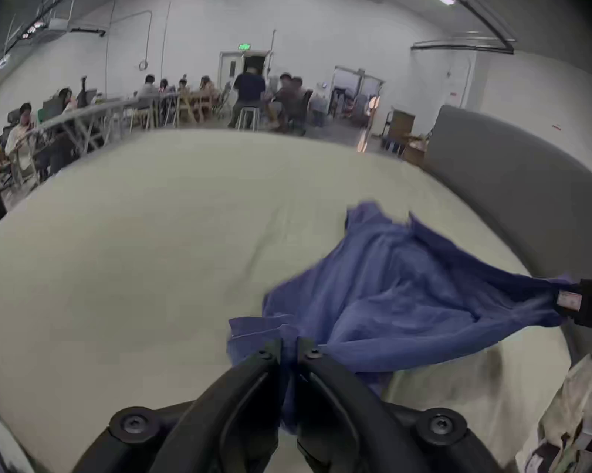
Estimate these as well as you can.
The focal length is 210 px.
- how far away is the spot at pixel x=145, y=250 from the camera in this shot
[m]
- 0.290m
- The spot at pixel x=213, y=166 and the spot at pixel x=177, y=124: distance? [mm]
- 4448mm
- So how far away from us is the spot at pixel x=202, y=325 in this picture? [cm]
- 21.6cm
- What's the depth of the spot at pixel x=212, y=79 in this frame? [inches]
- 197.6in
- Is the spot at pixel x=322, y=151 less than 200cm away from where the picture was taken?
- Yes
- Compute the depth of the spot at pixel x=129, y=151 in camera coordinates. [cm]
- 71.0cm
